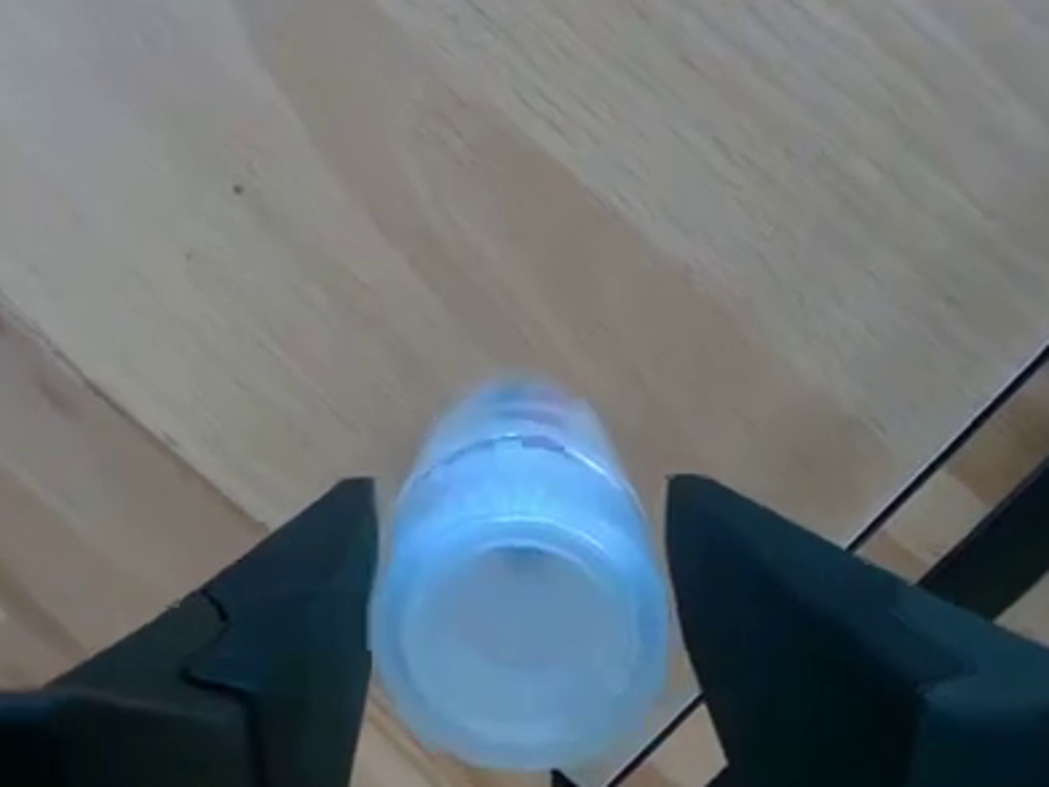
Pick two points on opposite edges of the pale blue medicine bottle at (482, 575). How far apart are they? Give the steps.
Real size ≈ 2.9 cm
Endpoints: (378, 575), (662, 575)
Size in pixels = 662 − 378 = 284 px
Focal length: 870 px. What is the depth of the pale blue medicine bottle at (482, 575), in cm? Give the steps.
Distance = focal length × real size / size in pixels = 870 × 2.9 / 284 = 8.9 cm
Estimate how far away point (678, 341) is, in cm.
14.5
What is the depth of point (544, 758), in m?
0.087
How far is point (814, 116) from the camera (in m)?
0.138
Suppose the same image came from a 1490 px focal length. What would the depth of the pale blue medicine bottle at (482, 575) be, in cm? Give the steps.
Distance = focal length × real size / size in pixels = 1490 × 2.9 / 284 = 15.2 cm
